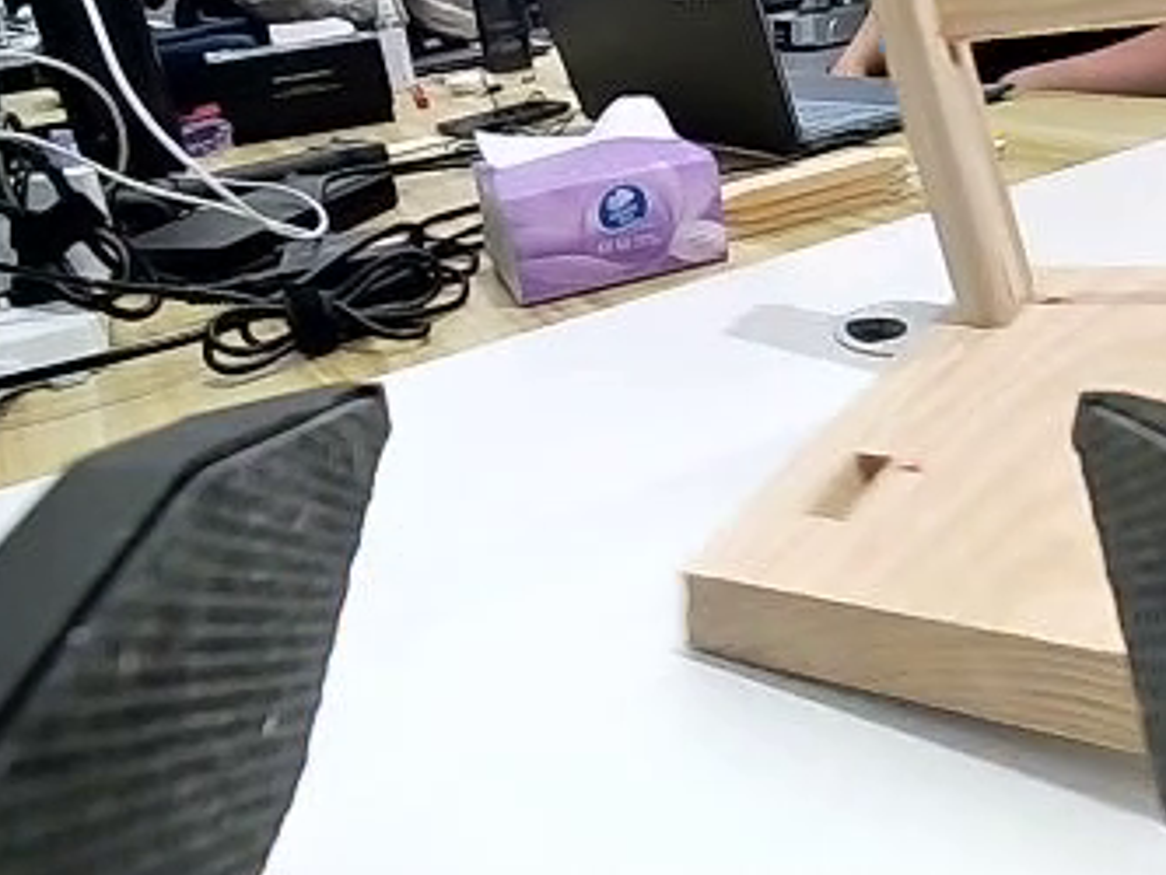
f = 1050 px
In the real world, how long is the tissue box at pixel 586,218?
127 millimeters or so.
